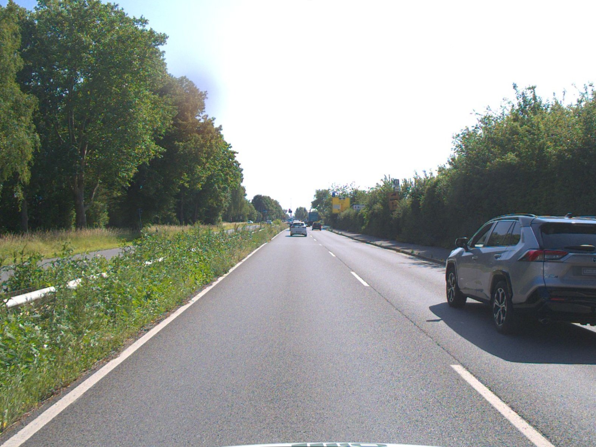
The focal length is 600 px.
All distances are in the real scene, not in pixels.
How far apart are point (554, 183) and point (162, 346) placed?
1719cm

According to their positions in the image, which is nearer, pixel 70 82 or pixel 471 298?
pixel 471 298

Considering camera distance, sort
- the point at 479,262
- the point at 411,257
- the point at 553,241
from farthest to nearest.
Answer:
the point at 411,257
the point at 479,262
the point at 553,241

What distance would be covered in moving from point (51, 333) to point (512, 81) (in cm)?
2356

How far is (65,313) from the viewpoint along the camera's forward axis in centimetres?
636

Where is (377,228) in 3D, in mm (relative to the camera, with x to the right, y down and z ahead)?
(7461, 432, 56458)

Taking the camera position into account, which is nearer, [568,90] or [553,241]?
[553,241]

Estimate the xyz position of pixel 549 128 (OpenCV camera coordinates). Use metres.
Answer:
(7.97, -2.87, 18.95)

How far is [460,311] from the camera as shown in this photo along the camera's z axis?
10574mm

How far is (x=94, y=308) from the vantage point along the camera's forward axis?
7424 millimetres

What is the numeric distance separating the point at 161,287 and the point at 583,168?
45.6 ft

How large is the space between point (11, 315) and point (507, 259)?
20.7 ft

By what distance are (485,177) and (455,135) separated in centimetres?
238

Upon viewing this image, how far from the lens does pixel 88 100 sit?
5050 centimetres

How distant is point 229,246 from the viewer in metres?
22.3

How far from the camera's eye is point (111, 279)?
8.21m

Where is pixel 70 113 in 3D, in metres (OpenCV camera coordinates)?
(-17.76, -8.22, 47.30)

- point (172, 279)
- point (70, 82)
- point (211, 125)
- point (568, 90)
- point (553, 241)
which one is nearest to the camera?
point (553, 241)

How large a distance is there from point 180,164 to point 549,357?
5119 centimetres

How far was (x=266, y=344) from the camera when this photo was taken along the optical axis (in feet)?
24.5

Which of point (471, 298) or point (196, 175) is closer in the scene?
point (471, 298)

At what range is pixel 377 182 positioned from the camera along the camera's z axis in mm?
65091

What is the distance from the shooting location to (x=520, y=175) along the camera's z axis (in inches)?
903
